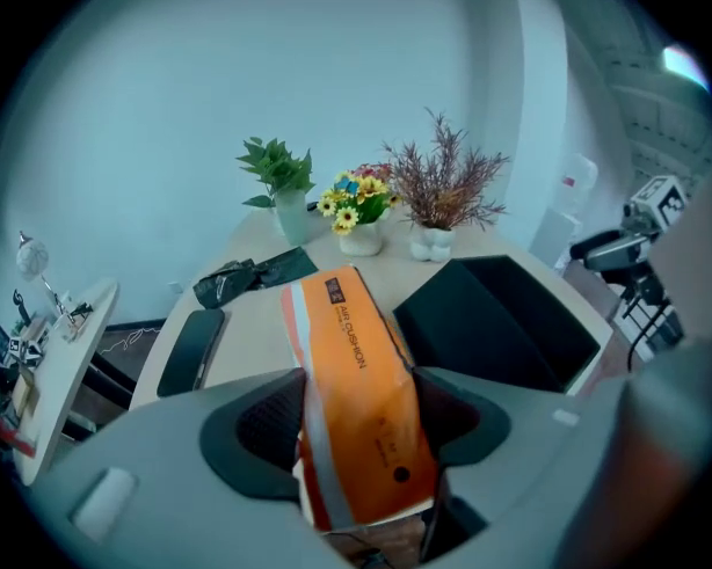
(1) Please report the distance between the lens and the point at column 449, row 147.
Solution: 0.227 metres
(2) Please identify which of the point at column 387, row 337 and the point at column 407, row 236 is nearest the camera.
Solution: the point at column 387, row 337
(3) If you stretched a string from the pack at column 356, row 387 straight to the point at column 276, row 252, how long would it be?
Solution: 0.445 metres
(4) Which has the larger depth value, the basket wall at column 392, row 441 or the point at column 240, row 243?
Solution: not in this picture
